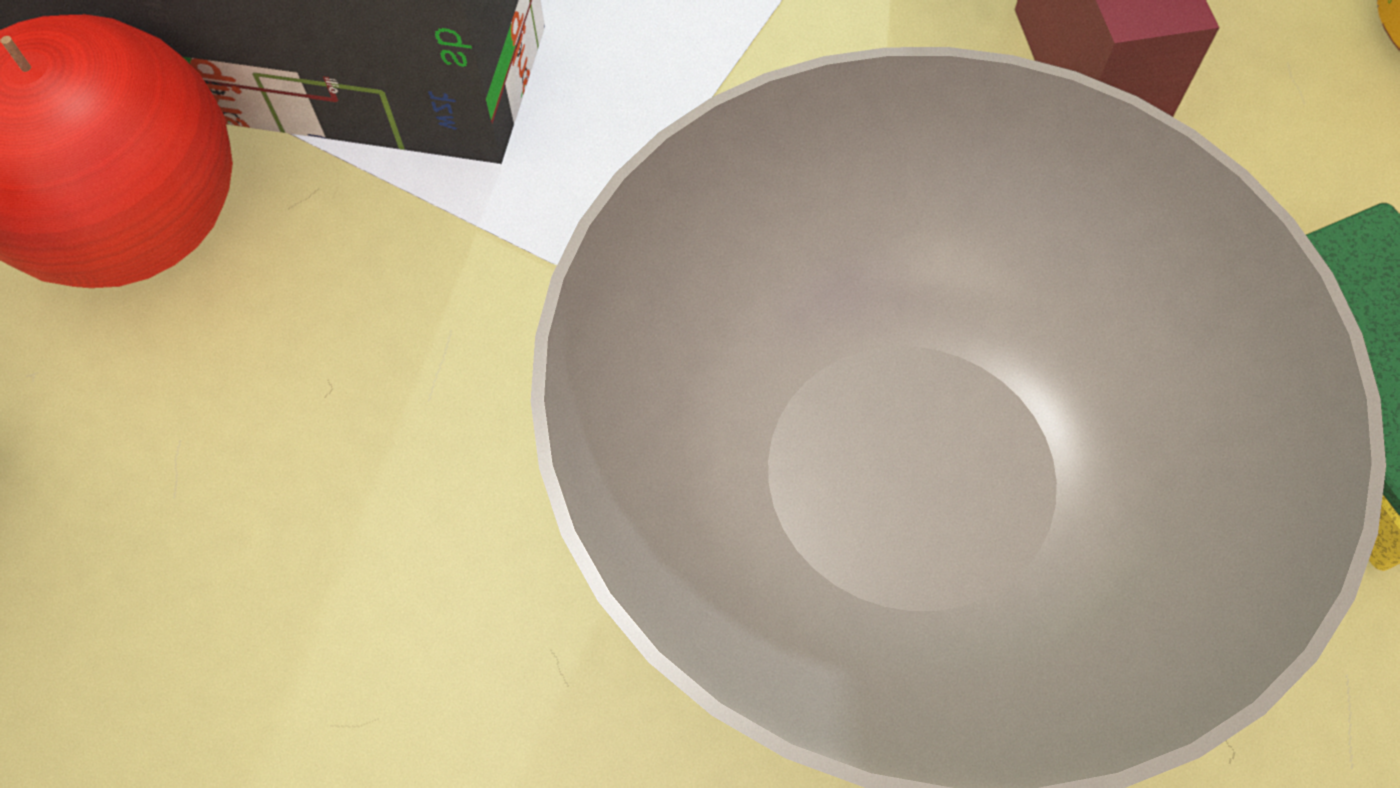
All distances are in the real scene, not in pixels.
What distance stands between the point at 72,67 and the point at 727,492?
202 mm

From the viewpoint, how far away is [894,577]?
1.041ft

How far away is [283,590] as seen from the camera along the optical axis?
32.1 centimetres

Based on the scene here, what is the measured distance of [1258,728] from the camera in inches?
11.94

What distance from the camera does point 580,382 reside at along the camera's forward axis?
0.297 meters

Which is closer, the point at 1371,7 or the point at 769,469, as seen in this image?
the point at 769,469

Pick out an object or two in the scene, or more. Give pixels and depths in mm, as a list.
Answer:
- bowl (957, 423): 337 mm

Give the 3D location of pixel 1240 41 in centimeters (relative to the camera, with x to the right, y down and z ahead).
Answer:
(17.9, -11.7, 40.4)

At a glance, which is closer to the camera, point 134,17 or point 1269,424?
point 1269,424

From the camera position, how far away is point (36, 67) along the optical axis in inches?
12.27

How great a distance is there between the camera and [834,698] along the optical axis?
28.6cm

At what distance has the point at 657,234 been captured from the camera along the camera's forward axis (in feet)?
1.047

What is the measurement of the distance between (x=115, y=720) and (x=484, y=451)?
0.114 m

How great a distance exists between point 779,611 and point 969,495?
0.062m

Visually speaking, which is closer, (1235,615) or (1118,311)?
(1235,615)

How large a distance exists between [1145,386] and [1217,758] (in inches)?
3.78

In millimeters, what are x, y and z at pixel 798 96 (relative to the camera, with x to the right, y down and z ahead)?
(26, -78, 322)

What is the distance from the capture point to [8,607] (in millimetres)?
319
